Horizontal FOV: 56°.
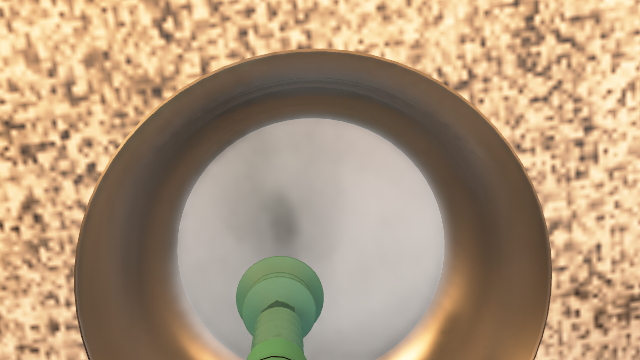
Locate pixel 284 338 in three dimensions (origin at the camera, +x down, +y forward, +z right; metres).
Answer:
(0.046, 0.175, -0.010)

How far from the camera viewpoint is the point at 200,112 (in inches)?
9.31

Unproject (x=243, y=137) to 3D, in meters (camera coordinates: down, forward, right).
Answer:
(-0.019, 0.269, -0.034)

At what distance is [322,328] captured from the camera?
286 mm

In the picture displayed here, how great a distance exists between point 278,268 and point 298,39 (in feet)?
0.999

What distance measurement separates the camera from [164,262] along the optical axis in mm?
271

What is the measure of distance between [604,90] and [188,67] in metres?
0.347

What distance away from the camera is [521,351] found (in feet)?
0.789

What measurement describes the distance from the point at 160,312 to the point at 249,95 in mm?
106

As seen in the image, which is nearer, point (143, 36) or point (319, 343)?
point (319, 343)

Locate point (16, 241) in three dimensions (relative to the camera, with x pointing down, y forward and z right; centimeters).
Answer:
(5.2, 50.5, -25.4)

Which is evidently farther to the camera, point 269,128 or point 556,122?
point 556,122

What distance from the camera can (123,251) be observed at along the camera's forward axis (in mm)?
248

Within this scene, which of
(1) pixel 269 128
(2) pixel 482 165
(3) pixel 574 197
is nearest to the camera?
(2) pixel 482 165

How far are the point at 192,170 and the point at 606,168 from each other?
395 mm

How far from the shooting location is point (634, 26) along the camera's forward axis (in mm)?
499

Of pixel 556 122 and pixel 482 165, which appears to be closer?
pixel 482 165

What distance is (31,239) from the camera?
0.505 meters

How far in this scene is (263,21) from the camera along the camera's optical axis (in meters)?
0.484

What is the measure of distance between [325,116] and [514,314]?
0.116 m

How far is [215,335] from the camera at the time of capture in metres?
0.284

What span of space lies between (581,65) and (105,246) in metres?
0.421

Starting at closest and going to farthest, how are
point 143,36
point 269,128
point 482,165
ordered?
point 482,165, point 269,128, point 143,36
